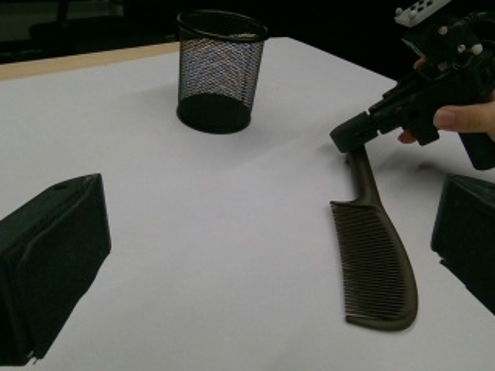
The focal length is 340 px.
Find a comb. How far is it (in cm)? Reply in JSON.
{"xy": [379, 286], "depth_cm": 22.6}
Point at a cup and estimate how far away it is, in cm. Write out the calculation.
Position in the image: (220, 104)
Endpoints: (180, 71), (257, 71)
Span in the image = 257 - 180 = 77 px
Physical span ≈ 7.5 cm
Depth = focal length · physical span / span in the image = 340 · 7.5 / 77 = 33.1 cm
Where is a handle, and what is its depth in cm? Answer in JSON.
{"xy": [481, 150], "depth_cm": 29.5}
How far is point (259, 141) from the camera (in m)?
0.35
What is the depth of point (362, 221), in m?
0.27
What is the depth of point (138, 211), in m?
0.25
